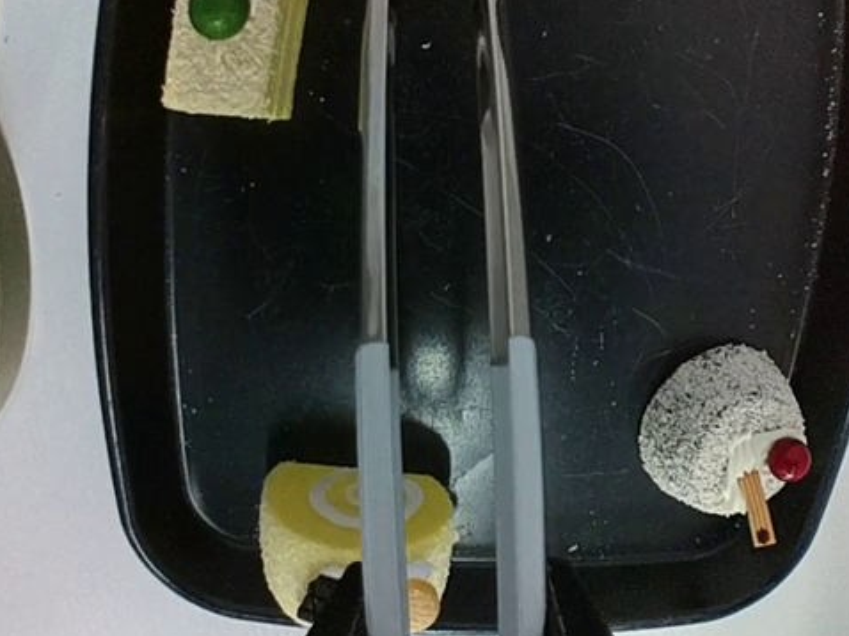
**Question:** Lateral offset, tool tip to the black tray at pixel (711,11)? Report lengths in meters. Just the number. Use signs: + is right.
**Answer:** +0.079

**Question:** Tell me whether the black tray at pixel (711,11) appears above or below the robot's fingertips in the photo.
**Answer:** above

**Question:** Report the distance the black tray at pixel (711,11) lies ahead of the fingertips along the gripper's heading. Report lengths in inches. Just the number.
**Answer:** 4.9

